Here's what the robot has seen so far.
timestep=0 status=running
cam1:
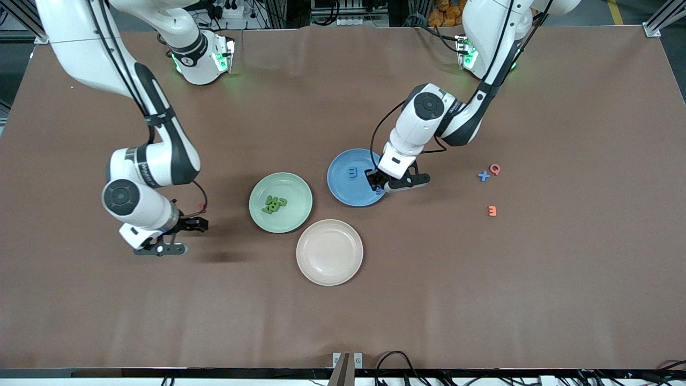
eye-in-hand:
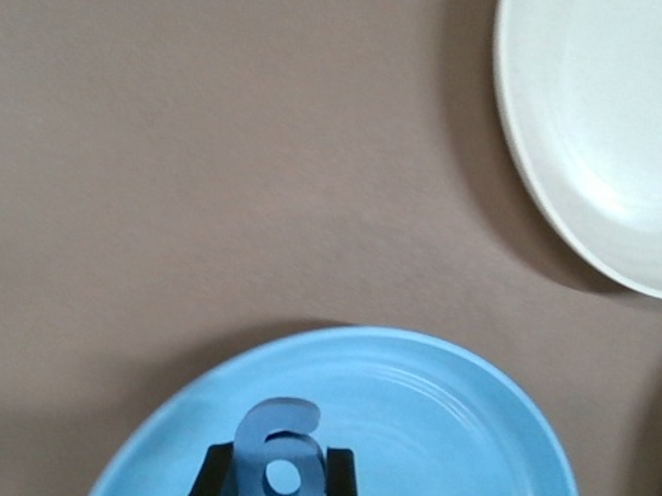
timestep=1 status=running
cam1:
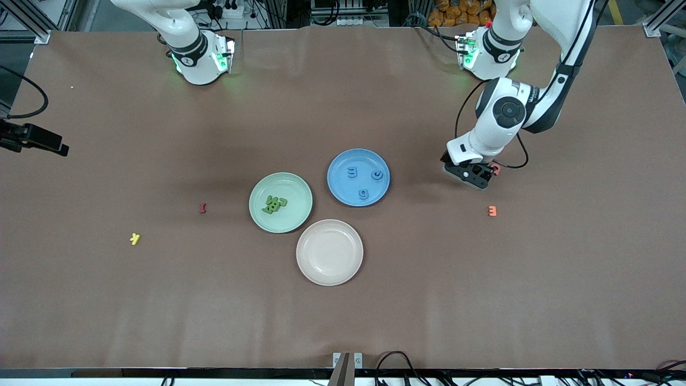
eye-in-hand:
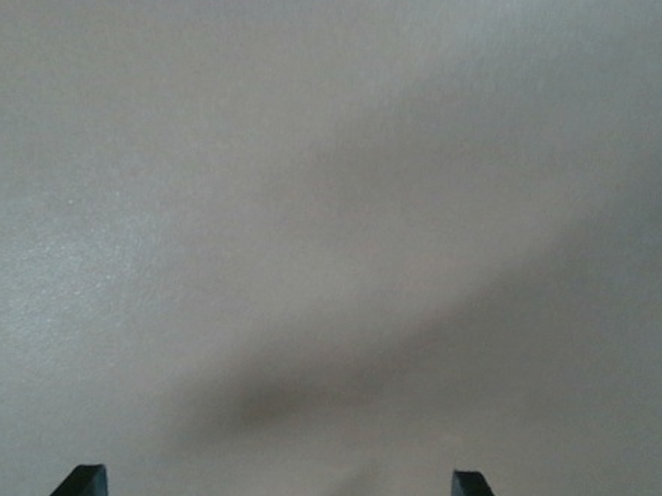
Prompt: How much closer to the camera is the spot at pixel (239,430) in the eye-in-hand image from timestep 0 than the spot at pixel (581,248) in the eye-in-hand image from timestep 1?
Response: 1.8 inches

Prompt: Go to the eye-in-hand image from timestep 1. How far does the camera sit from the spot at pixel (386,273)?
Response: Around 7.6 inches

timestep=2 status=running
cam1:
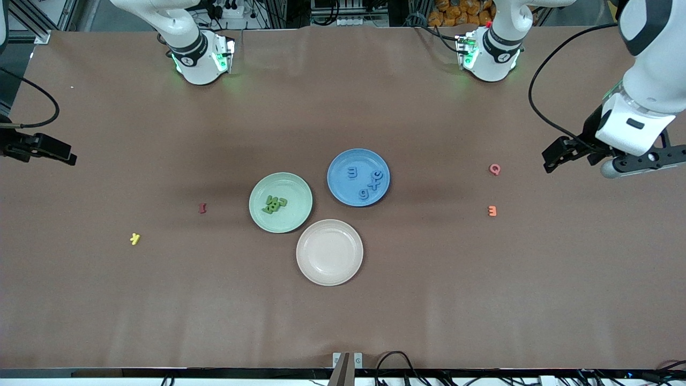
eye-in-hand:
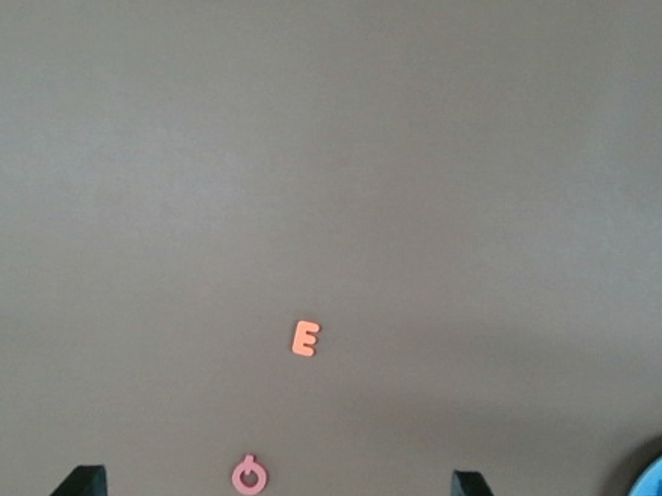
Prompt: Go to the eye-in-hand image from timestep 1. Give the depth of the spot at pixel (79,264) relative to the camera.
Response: Around 7.5 inches

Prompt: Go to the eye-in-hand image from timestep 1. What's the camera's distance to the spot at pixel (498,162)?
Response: Around 7.6 inches

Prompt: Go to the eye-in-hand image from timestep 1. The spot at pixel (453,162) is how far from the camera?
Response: Around 7.5 inches

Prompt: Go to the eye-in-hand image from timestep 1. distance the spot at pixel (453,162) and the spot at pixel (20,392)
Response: Around 6.5 inches

